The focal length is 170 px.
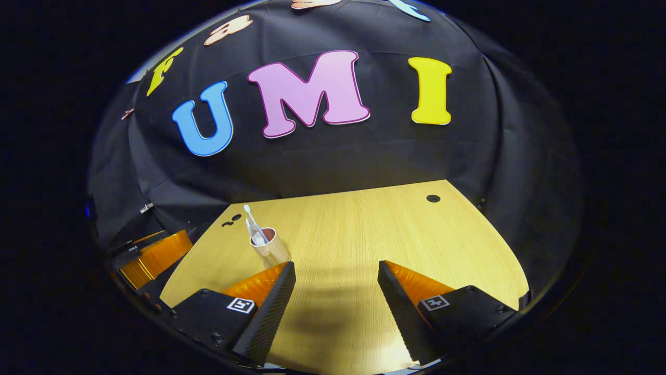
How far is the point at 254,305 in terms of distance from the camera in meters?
0.07

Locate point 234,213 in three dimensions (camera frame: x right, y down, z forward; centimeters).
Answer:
(-48.2, 11.2, 71.3)

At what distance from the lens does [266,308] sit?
0.231 feet

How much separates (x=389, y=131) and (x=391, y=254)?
1.422 feet

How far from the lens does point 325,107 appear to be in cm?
45.4

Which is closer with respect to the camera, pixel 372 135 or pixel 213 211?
pixel 372 135

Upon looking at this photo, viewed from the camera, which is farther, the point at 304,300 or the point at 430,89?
the point at 430,89

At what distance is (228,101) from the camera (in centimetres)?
39.8

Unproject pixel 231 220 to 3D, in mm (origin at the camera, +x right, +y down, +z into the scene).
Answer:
(-463, 143, 657)

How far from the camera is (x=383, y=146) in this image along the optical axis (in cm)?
54.8

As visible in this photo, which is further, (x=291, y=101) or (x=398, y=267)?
(x=291, y=101)

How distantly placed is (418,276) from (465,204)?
547 mm

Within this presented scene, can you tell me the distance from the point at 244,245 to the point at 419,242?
0.55 meters

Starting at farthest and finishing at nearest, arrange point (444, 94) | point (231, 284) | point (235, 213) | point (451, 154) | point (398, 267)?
point (235, 213) → point (451, 154) → point (444, 94) → point (231, 284) → point (398, 267)

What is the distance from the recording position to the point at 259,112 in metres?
0.45

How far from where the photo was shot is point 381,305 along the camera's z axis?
0.25m

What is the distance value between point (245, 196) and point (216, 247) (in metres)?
0.31

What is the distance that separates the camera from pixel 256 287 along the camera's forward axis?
0.309ft

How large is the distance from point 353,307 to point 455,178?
70.7 centimetres

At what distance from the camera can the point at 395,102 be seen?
17.33 inches

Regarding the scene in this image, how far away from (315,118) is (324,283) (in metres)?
0.52

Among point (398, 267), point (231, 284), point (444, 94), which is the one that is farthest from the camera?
point (444, 94)

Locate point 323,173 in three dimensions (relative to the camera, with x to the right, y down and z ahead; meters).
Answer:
(-0.037, -0.084, 0.625)
